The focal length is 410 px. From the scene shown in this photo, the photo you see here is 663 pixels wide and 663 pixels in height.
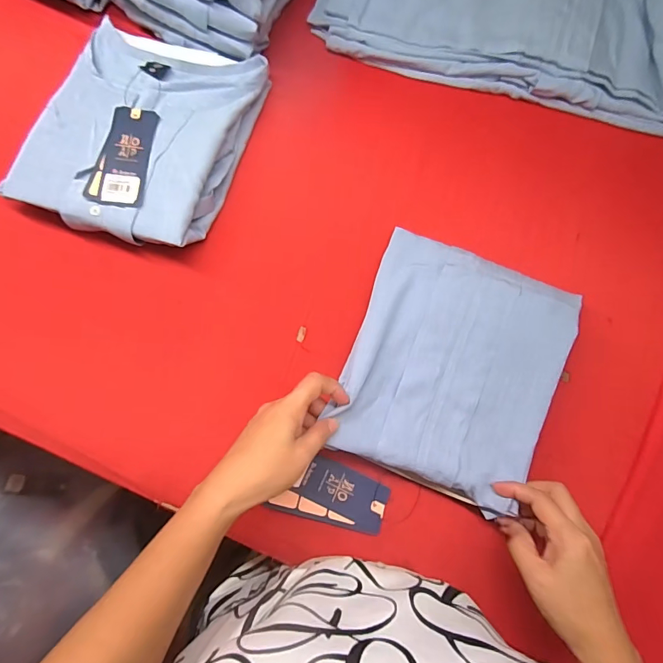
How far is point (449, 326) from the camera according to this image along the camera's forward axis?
41.2 cm

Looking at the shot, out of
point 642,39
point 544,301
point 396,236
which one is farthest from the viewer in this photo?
point 642,39

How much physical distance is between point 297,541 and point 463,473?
177 millimetres

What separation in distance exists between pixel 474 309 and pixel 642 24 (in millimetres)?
460

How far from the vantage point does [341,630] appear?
0.228 metres

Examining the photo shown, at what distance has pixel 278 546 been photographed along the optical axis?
0.401 meters

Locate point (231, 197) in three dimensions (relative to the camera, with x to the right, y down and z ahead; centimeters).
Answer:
(-11.9, -15.9, 49.4)

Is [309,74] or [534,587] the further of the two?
[309,74]

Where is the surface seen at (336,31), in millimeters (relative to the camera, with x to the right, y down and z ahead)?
(7, -382, 531)

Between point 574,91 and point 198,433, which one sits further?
point 574,91

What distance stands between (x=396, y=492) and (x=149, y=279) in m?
0.352

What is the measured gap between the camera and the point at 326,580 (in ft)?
0.924

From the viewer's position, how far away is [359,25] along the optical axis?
0.520m

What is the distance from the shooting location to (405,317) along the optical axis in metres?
0.413

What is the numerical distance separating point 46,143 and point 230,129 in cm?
20.2

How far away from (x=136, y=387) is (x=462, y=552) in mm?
372

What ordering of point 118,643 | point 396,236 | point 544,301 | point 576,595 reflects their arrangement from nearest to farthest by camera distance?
point 118,643 → point 576,595 → point 544,301 → point 396,236

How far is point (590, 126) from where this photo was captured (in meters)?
0.538

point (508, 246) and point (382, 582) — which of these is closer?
point (382, 582)

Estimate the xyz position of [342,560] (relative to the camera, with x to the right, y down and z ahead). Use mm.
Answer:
(9, 179, 314)

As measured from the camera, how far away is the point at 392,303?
0.419 metres

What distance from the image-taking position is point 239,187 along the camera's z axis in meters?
0.497

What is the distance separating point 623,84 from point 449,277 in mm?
358
